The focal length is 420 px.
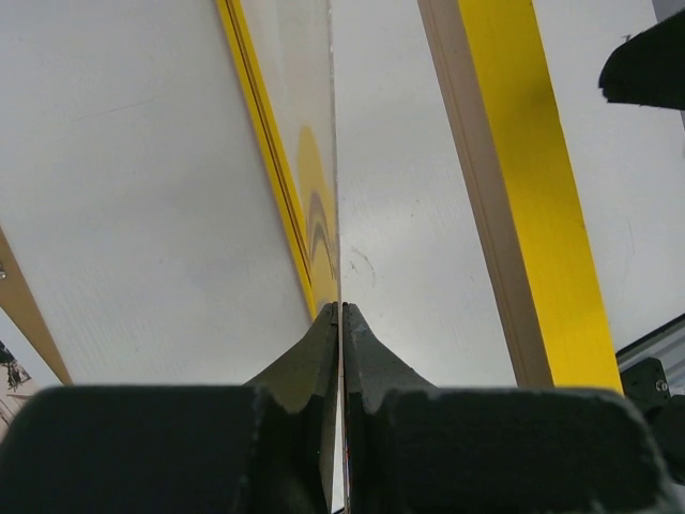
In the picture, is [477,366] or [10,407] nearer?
[10,407]

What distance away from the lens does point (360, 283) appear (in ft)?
1.437

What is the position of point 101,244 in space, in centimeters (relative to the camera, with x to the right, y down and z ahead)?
(-21.6, -1.7, 36.9)

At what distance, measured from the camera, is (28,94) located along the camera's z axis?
35.1 centimetres

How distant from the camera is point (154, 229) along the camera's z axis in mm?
381

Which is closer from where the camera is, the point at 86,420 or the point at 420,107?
the point at 86,420

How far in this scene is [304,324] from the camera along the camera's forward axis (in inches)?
16.65

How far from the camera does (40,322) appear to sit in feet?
1.171

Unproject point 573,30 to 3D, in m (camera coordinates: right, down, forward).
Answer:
(0.278, -0.285, 0.507)

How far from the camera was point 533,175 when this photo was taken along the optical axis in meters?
0.099

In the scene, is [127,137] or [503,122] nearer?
[503,122]

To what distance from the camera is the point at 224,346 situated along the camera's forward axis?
0.401 meters

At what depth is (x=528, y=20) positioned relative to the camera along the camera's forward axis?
0.096m

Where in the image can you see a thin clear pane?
[305, 161]

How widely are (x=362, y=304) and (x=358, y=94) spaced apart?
217 mm

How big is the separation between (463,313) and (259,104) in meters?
0.309

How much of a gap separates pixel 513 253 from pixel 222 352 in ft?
1.139

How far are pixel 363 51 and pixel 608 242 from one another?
0.382 m
